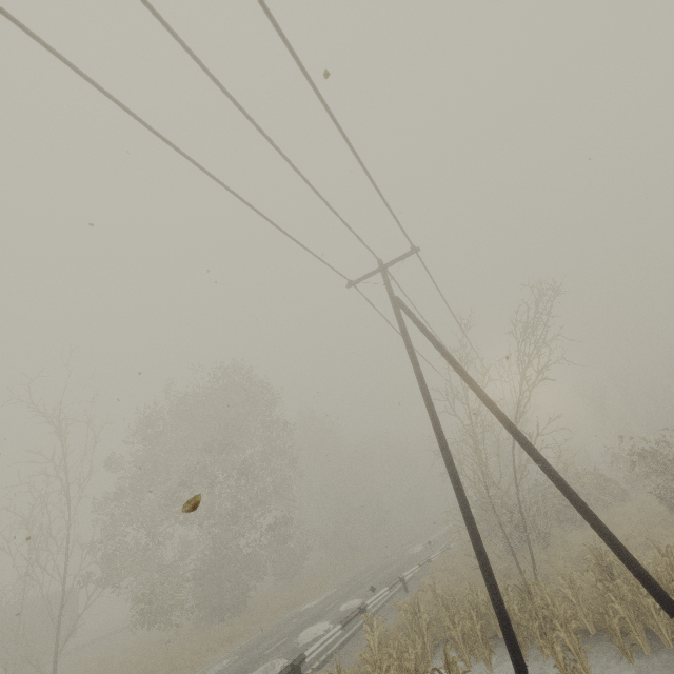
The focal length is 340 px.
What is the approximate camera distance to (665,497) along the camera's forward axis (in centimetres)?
1661

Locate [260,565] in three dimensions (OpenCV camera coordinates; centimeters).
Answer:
(-605, 1807, 2670)

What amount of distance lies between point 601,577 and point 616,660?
194 centimetres

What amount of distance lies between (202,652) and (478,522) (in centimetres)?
1730

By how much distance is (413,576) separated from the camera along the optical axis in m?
21.4

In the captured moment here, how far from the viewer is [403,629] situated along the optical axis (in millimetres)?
13586

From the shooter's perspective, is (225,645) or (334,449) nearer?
(225,645)

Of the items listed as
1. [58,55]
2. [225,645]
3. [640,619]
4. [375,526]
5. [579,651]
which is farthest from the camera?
[375,526]

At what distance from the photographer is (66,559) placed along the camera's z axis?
1722 cm

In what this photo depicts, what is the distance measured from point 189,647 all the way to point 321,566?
19977mm

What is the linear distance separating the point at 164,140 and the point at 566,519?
87.7 feet

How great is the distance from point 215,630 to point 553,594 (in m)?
22.2

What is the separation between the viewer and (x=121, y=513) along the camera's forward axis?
24.6m

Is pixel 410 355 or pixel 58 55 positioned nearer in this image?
pixel 58 55

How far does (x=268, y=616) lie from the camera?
2331cm

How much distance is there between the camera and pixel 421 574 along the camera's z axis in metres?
21.6

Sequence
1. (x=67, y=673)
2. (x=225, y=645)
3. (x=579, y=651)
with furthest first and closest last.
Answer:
(x=67, y=673), (x=225, y=645), (x=579, y=651)

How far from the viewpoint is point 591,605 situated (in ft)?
35.8

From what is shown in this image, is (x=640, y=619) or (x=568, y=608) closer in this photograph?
(x=640, y=619)
